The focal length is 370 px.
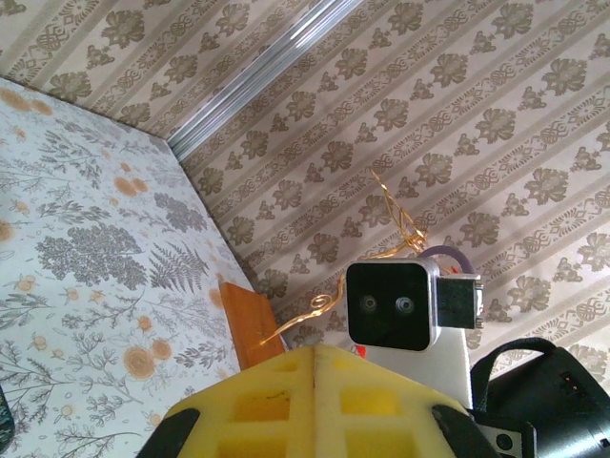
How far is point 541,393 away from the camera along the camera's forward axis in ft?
0.668

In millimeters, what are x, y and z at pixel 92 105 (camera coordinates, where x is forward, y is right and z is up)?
(663, -389, 224)

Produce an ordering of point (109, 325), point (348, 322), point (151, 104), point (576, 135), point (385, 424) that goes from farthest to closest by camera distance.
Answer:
point (151, 104) > point (576, 135) > point (109, 325) > point (348, 322) > point (385, 424)

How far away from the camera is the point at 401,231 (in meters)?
0.729

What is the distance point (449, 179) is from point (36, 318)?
66.4 cm

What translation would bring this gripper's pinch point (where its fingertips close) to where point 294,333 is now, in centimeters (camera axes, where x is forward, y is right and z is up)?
(69.1, -3.2, -18.5)

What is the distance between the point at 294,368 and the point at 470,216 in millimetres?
690

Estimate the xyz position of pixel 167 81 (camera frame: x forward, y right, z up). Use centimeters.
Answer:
(71.8, -27.4, 28.8)

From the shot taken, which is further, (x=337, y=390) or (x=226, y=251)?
(x=226, y=251)

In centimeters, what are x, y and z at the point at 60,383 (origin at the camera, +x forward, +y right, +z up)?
(33.7, -22.7, -14.1)

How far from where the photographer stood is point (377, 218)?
74.7 centimetres

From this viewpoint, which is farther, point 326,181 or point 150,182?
point 326,181

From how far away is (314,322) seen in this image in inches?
30.39

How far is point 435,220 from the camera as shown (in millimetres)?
713

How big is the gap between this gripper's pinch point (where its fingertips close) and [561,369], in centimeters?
18.8

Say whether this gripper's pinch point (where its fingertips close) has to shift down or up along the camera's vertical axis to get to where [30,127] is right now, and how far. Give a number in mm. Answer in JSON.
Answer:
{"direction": "up", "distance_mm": 174}

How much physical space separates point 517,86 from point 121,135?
741 mm

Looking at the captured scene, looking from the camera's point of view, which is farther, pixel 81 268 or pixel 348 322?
pixel 81 268

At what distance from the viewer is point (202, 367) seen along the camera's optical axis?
19.74 inches

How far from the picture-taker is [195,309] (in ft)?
1.852

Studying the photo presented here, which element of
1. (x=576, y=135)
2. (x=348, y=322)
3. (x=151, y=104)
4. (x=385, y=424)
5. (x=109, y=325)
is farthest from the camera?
(x=151, y=104)

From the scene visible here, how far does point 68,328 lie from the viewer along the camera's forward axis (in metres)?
0.375

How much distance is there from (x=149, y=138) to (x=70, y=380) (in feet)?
1.835

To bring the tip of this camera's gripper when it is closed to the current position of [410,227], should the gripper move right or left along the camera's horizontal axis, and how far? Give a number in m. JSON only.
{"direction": "right", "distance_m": 0.197}

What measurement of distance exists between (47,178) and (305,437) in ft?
1.791

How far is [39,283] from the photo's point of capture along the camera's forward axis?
37.8 centimetres

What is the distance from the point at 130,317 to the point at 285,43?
63.3cm
